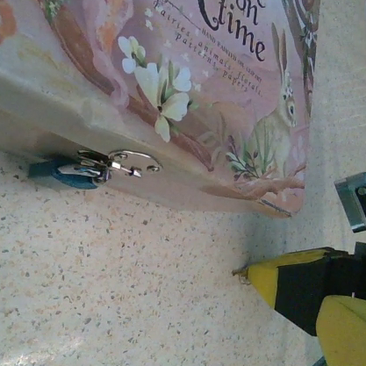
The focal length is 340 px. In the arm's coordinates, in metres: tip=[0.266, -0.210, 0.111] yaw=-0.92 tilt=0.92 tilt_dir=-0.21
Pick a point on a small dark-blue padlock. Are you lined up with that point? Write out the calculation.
Small dark-blue padlock: pixel (79, 169)
Going straight down, the gripper lands at: (4, 267)
Offset right in the picture: about 0.011 m
Offset up in the picture: about 0.044 m
Picture right, in the arm's axes = (cos(yaw), sin(yaw)) = (cos(-0.92), sin(-0.92)) = (0.606, -0.796)
Picture up, in the arm's axes = (-sin(yaw), cos(yaw)) = (0.796, 0.606)
Move = offset right * picture right + offset up * picture up = 0.011 * (0.606, -0.796) + 0.044 * (0.796, 0.606) = (0.042, 0.018) m
Goal = tip + move = (0.266, -0.210) + (0.042, 0.018) = (0.308, -0.192) m
Length of the move = sqrt(0.042^2 + 0.018^2) = 0.046 m
Lined up (within 0.02 m)? 0.046 >= 0.02, so no
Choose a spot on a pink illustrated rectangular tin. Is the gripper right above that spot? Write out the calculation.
Pink illustrated rectangular tin: pixel (215, 108)
Going straight down, the gripper lands at: (4, 267)
Offset right in the picture: about 0.051 m
Offset up in the picture: about 0.070 m
Picture right, in the arm's axes = (cos(yaw), sin(yaw)) = (cos(-0.92), sin(-0.92)) = (0.606, -0.796)
Picture up, in the arm's axes = (-sin(yaw), cos(yaw)) = (0.796, 0.606)
Move = offset right * picture right + offset up * picture up = 0.051 * (0.606, -0.796) + 0.070 * (0.796, 0.606) = (0.087, 0.002) m
Goal = tip + move = (0.266, -0.210) + (0.087, 0.002) = (0.353, -0.208) m
Length of the move = sqrt(0.087^2 + 0.002^2) = 0.087 m
Lined up (within 0.02 m)? 0.087 >= 0.02, so no
